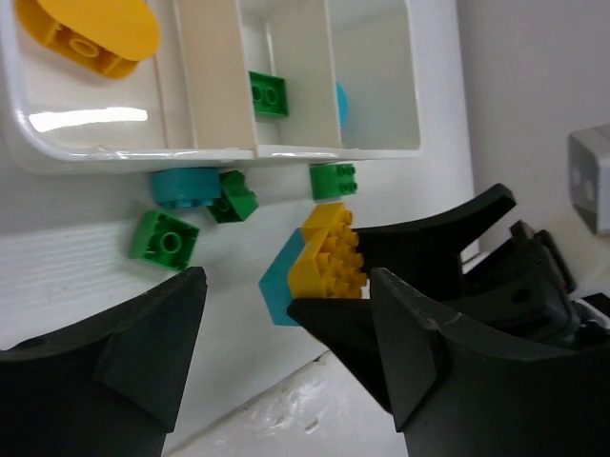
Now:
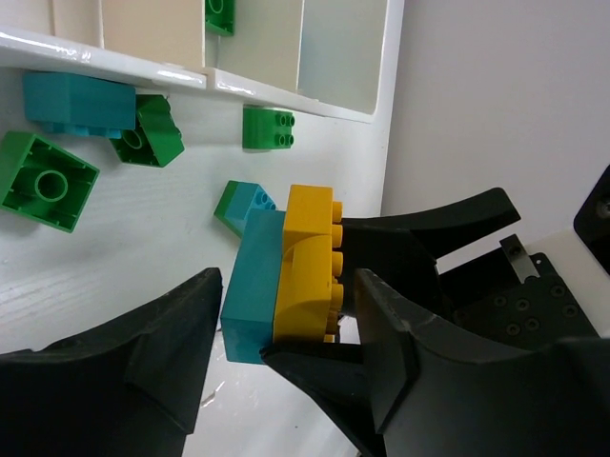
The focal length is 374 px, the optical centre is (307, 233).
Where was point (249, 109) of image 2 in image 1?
[314, 168]
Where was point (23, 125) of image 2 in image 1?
[154, 206]
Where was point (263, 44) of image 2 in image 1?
[310, 116]
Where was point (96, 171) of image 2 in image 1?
[198, 230]
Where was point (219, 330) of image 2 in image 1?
[314, 360]
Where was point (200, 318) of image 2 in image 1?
on the gripper
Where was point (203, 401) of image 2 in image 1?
[305, 426]
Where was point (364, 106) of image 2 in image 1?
[409, 144]
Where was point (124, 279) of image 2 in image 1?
[228, 312]
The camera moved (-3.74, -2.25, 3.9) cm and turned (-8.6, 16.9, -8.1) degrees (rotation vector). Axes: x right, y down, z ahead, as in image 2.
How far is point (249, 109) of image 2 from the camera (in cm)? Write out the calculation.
In image 1: (314, 168)
Lens distortion: small
Without the rotation = (314, 168) rotated by (8.6, -16.9, 8.1) degrees = (213, 98)
Parallax in x = 213 - 249 = -36 px
Pixels from centre = 213 - 307 = -94 px
Depth = (focal length × move right - pixels from centre × move ahead) / parallax = (374 × (-3.74) - (-94) × 3.9) / (-36) = (-1398.76 - (-366.6)) / (-36) = -1032.16 / (-36) = 28.7 cm
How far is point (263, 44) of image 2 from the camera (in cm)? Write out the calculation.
In image 1: (310, 116)
Lens distortion: small
Without the rotation = (310, 116) rotated by (8.6, -16.9, 8.1) degrees = (216, 38)
Parallax in x = 216 - 263 = -47 px
Pixels from centre = 216 - 307 = -91 px
Depth = (focal length × move right - pixels from centre × move ahead) / parallax = (374 × (-3.74) - (-91) × 3.9) / (-47) = (-1398.76 - (-354.9)) / (-47) = -1043.86 / (-47) = 22.2 cm
